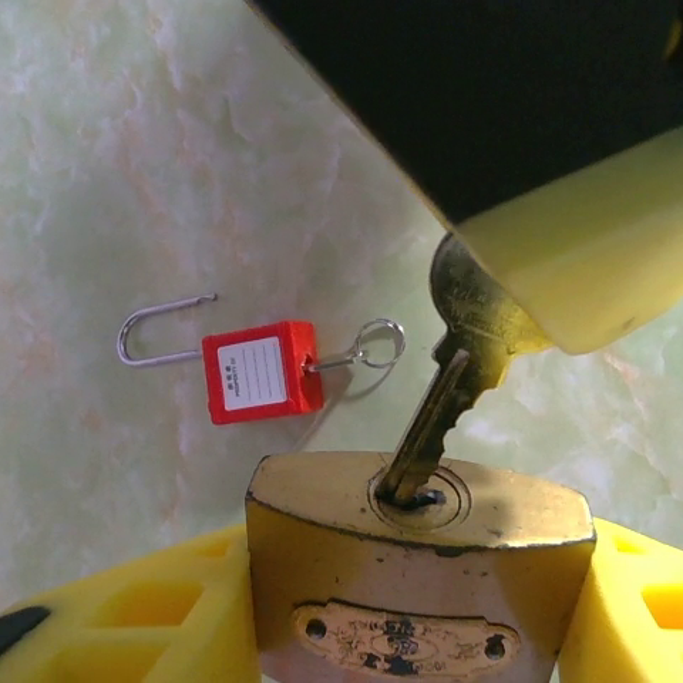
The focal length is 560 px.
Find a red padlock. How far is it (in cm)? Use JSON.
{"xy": [262, 370], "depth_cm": 23.2}
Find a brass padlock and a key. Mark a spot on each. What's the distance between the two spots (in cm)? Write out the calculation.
Brass padlock: pixel (453, 589), depth: about 7.1 cm
Key: pixel (490, 330), depth: about 6.6 cm
Gap across the image: about 3.3 cm
Depth gap = 7.1 - 6.6 = 0.5 cm
Total distance = sqrt(gap across the image^2 + depth gap^2) = sqrt(3.3^2 + 0.5^2) = 3.3 cm
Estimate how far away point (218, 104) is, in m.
0.265
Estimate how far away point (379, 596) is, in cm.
7.1
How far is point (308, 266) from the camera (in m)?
0.250
